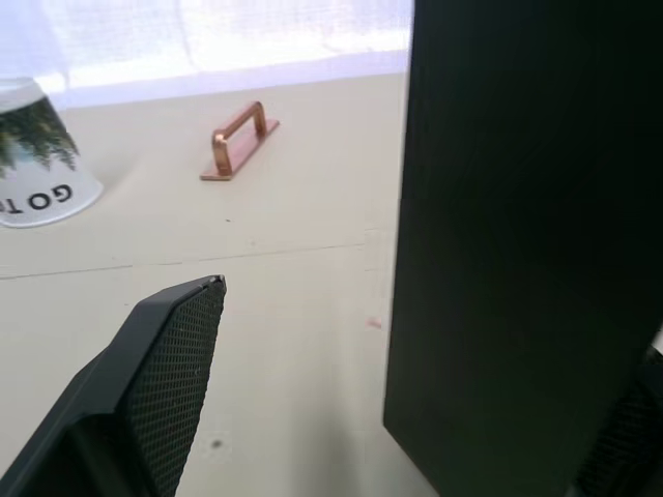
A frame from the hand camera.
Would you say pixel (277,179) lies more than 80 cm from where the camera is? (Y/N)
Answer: N
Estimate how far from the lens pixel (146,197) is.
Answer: about 32.5 cm
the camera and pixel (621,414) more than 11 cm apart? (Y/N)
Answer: N
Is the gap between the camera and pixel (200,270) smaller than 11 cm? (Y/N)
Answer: N
